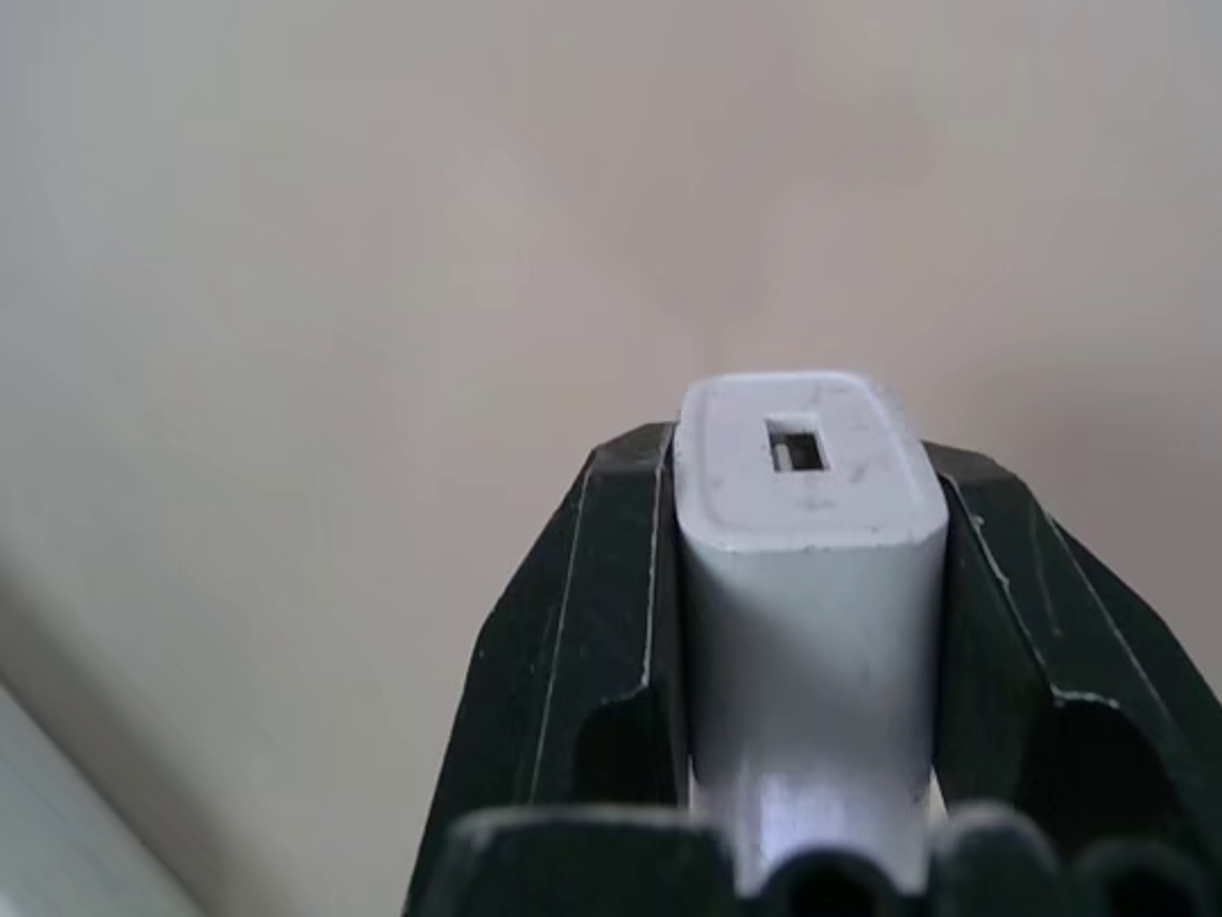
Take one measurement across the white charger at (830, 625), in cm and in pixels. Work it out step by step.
True span ≈ 2.1 cm
Edges: (690, 628), (939, 624)
Span in pixels = √((939 − 690)² + (628 − 624)²) = 249 px
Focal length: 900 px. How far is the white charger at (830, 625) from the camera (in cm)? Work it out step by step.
Depth = focal length × true span ÷ span in pixels = 900 × 2.1 ÷ 249 = 7.6 cm
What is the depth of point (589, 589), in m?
0.067
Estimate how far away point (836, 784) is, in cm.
7.6
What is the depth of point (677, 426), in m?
0.091
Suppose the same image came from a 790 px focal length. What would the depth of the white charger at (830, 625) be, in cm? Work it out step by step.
Depth = focal length × true span ÷ span in pixels = 790 × 2.1 ÷ 249 = 6.7 cm
